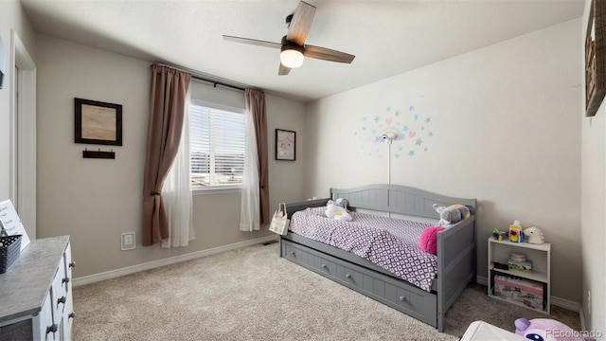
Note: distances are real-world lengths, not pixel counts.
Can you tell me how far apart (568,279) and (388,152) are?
2015 millimetres

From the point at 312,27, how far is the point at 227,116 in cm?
193

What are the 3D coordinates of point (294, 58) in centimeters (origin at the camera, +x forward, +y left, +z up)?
(199, 7, 91)

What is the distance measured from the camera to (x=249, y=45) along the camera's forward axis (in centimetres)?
249

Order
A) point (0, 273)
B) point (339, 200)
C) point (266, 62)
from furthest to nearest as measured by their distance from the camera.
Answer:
1. point (339, 200)
2. point (266, 62)
3. point (0, 273)

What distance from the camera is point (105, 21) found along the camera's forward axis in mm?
2119

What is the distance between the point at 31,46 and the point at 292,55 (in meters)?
2.33

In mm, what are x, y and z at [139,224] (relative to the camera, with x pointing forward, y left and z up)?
(2883, 1916, -639)

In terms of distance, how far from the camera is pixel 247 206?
12.1 ft

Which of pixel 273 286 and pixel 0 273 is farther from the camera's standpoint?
pixel 273 286

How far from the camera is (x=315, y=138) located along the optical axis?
172 inches

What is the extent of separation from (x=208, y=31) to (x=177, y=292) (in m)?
2.47

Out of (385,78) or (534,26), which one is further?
(385,78)

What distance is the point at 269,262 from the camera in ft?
10.2

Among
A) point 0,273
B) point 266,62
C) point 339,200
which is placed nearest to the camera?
point 0,273

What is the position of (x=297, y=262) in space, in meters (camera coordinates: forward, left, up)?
(3.05, 0.06, -1.15)

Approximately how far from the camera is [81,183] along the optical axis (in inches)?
99.6

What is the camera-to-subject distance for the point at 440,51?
8.50 feet

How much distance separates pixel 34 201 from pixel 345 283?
3001 mm

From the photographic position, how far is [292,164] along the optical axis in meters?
4.39

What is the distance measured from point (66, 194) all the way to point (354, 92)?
3699 mm

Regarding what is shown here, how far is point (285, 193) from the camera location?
4297mm
